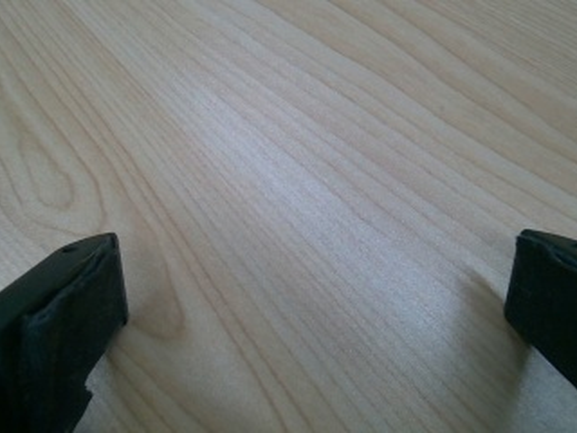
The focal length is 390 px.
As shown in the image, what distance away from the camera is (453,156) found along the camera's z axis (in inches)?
4.63

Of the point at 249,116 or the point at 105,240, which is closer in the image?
the point at 105,240

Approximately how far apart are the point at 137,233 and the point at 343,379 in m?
0.064

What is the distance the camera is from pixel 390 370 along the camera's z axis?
90 millimetres

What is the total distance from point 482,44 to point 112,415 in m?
0.160

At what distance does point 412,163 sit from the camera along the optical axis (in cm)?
11.6

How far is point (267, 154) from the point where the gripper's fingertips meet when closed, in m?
0.028

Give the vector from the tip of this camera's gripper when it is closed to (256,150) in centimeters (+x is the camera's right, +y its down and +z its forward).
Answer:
(-1.5, -2.6, 0.5)

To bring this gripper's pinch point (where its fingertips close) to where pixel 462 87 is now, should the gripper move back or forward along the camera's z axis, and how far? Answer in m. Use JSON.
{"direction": "forward", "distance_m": 0.018}

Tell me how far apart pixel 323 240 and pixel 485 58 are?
9.1 centimetres

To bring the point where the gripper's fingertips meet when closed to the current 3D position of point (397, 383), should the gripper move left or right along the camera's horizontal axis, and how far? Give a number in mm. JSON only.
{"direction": "right", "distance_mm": 19}

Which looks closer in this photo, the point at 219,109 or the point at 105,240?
the point at 105,240

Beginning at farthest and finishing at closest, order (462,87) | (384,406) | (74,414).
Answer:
(462,87) > (384,406) > (74,414)

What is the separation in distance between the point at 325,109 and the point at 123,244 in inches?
2.87

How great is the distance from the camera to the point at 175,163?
0.115 m

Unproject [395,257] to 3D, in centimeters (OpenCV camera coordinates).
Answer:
(2.8, 1.1, 10.3)

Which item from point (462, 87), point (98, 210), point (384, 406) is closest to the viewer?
point (384, 406)

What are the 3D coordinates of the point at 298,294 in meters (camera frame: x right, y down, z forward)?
(0.002, 0.019, 0.098)

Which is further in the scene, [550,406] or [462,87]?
[462,87]

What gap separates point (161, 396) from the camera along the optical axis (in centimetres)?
8.6

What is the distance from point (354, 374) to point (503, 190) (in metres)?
0.068

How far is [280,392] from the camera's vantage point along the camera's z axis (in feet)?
0.287

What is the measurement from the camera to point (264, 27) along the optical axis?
14.2 centimetres

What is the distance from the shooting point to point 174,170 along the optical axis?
0.114 m

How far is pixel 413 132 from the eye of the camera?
12.1 cm

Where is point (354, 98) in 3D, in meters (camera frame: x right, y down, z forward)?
(0.021, -0.038, 0.127)
